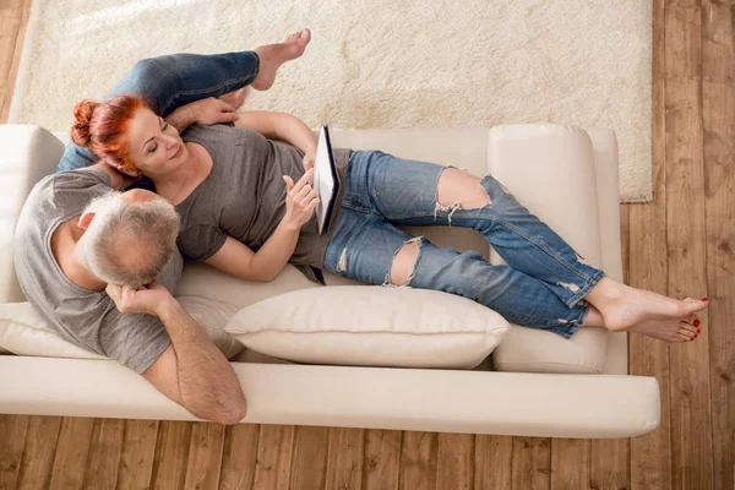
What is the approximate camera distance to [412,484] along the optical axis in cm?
204

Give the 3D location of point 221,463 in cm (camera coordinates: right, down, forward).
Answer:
(-47, 70, 210)

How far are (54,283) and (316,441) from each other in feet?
3.24

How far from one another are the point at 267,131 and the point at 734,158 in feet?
5.35

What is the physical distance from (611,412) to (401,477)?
882 mm

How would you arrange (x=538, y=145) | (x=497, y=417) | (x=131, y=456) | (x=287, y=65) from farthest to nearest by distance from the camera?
(x=287, y=65)
(x=131, y=456)
(x=538, y=145)
(x=497, y=417)

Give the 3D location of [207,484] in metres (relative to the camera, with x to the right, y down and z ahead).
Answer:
(-0.51, 0.76, 2.09)

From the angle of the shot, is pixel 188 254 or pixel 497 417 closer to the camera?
pixel 497 417

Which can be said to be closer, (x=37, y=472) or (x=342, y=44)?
(x=37, y=472)

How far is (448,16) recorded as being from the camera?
256 centimetres

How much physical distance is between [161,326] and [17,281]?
47 cm

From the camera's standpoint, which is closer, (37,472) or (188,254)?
(188,254)

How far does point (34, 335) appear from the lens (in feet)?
4.91

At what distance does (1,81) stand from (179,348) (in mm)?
1847

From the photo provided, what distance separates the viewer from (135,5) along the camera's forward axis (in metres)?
2.68

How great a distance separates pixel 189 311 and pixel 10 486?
1.04 meters

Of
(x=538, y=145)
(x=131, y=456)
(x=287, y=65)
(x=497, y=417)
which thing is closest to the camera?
(x=497, y=417)

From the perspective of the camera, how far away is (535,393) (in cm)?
138

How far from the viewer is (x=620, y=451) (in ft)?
6.68

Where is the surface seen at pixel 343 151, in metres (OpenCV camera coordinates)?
(-0.07, -0.26, 1.85)

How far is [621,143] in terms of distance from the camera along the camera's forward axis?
2.35 meters

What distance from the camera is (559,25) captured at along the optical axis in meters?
2.50

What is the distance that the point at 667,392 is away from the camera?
2.09 metres
